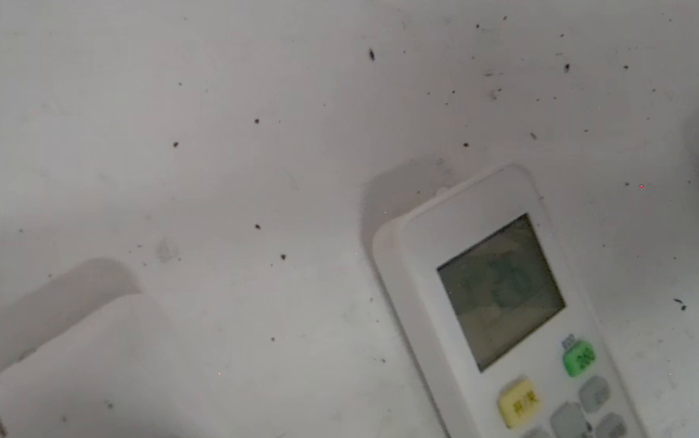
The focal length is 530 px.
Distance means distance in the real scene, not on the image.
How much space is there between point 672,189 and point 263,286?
173mm

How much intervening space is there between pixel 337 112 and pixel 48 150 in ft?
0.254

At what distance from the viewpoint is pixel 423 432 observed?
14.6 centimetres

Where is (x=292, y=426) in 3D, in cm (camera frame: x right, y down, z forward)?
(-1.4, 4.6, 12.5)

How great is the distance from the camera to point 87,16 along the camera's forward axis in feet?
0.380

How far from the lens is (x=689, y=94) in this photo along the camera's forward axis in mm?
251

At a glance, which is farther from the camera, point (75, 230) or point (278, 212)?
point (278, 212)

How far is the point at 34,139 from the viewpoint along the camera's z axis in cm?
10.3

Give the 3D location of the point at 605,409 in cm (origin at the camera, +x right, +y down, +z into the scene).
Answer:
(6.7, 4.9, 16.3)

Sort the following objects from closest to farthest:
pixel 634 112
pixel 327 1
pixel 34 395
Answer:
1. pixel 34 395
2. pixel 327 1
3. pixel 634 112

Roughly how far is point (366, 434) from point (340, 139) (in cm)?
7.3

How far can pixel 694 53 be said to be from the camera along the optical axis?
26.0cm

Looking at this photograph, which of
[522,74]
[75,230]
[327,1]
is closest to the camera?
[75,230]

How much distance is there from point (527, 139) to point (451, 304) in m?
0.075

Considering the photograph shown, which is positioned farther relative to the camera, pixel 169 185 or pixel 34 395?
pixel 169 185

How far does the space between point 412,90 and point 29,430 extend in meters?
0.133

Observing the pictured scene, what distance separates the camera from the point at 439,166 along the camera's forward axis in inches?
6.63

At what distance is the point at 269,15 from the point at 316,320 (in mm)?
77

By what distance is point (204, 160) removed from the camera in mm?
125

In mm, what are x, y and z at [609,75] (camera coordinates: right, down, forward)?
(90, -48, 225)

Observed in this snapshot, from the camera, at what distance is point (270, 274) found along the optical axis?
12.9cm

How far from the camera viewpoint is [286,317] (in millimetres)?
129

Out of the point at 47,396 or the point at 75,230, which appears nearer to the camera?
the point at 47,396
